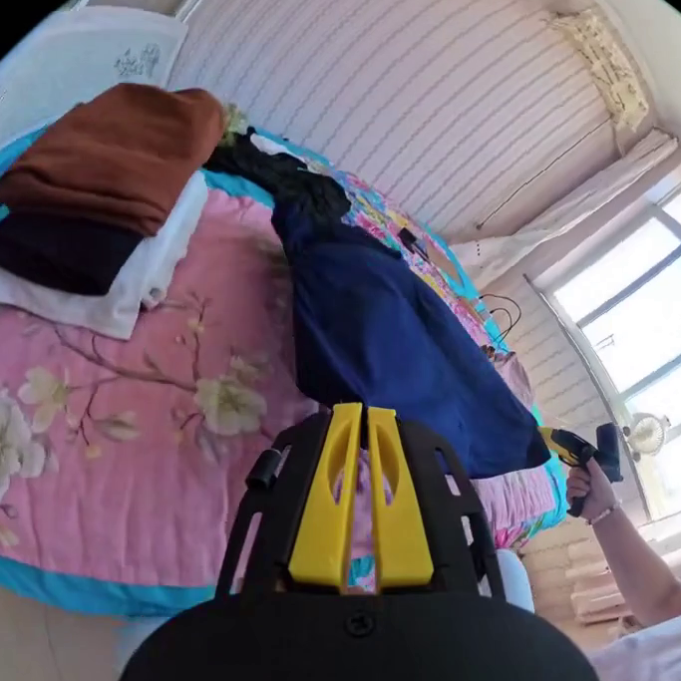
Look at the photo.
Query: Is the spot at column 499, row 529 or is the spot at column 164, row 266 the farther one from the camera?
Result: The spot at column 499, row 529 is the farther one.
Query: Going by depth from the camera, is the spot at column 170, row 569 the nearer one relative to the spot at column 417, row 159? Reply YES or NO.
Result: YES
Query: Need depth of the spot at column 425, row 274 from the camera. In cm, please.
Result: I'd say 130.6 cm.
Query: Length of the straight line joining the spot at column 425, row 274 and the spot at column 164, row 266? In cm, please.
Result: Somewhere around 114.8 cm.
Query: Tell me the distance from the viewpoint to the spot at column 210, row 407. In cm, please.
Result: Estimated at 35.5 cm.
